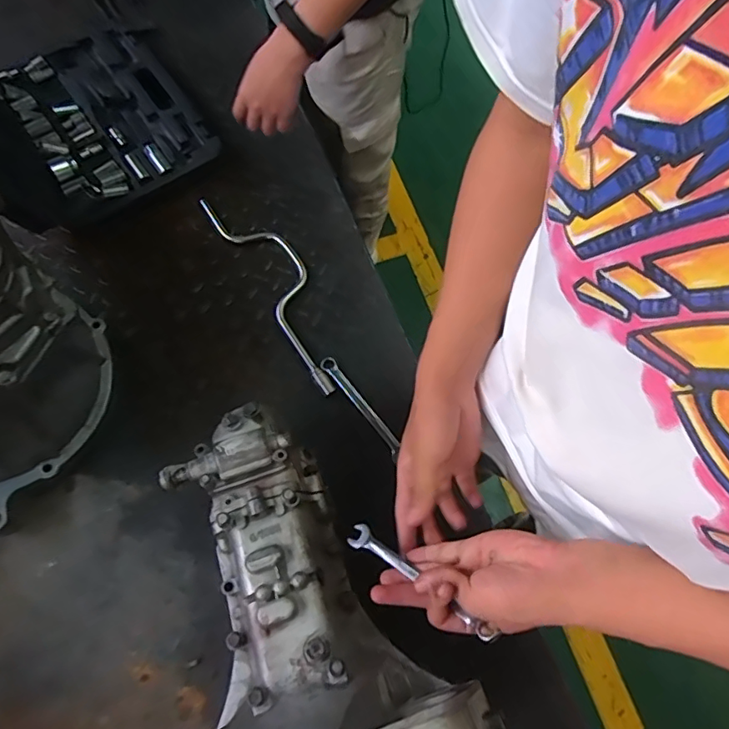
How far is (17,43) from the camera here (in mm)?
1000

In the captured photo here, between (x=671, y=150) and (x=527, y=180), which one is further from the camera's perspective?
(x=527, y=180)

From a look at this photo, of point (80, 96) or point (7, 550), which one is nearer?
point (7, 550)

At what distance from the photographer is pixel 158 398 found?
0.766 meters

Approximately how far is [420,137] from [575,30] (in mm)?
1383

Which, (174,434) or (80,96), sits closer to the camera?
(174,434)

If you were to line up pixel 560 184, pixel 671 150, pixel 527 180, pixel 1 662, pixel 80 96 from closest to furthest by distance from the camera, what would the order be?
pixel 671 150, pixel 560 184, pixel 527 180, pixel 1 662, pixel 80 96

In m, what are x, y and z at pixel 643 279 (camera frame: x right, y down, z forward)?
(0.144, -0.044, 0.277)

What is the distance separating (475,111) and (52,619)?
1627 mm

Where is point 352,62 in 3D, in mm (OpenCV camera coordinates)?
(-20, -508, 903)

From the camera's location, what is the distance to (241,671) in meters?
0.536

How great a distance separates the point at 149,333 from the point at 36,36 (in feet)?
2.232

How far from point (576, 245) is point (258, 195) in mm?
693

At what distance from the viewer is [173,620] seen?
66.6 centimetres

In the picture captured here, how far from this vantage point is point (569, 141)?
1.038ft

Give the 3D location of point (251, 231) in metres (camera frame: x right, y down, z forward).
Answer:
(-0.184, -0.217, 0.873)

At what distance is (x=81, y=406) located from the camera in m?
0.695

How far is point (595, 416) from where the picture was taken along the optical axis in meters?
0.351

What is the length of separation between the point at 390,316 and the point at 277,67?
0.376 metres

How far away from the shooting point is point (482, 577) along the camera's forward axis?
0.445 metres

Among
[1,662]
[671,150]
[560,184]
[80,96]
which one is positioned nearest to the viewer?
[671,150]

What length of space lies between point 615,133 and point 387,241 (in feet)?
4.566

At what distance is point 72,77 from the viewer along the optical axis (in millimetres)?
899
